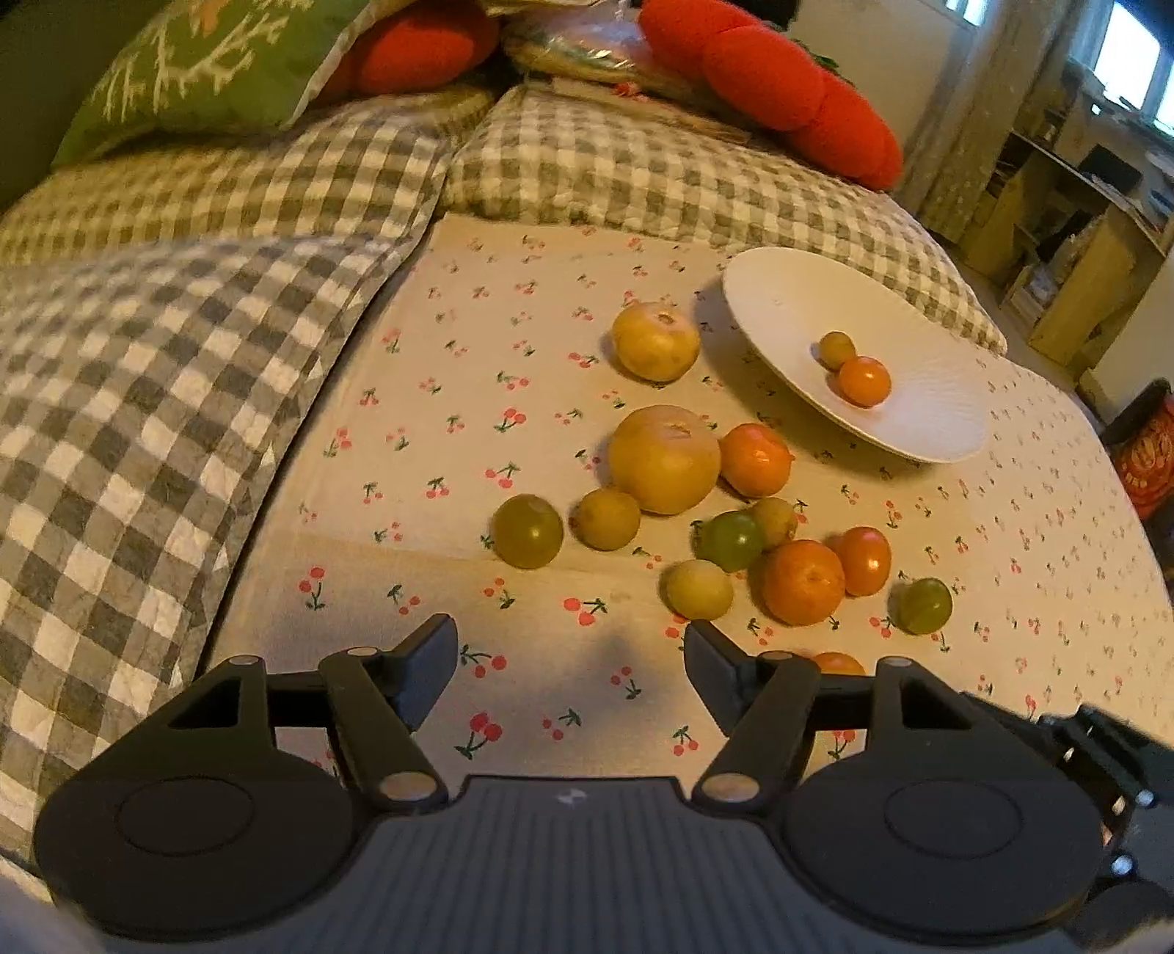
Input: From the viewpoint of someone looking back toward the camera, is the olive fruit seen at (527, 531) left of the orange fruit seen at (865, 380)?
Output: No.
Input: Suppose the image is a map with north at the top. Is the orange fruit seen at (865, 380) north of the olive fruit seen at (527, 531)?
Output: Yes.
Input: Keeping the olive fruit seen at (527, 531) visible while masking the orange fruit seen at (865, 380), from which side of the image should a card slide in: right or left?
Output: Right.
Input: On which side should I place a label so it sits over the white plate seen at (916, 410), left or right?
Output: Right.
